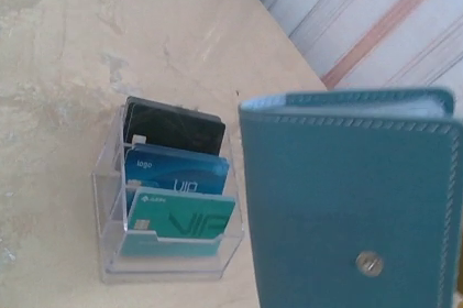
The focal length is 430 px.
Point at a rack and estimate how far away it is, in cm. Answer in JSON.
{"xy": [108, 203], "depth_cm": 34.1}
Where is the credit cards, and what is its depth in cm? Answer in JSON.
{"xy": [174, 197], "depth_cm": 32.0}
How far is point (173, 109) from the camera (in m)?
0.345
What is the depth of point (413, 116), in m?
0.125
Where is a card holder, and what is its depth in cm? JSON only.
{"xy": [354, 238], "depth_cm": 14.6}
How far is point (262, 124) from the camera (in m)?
0.152
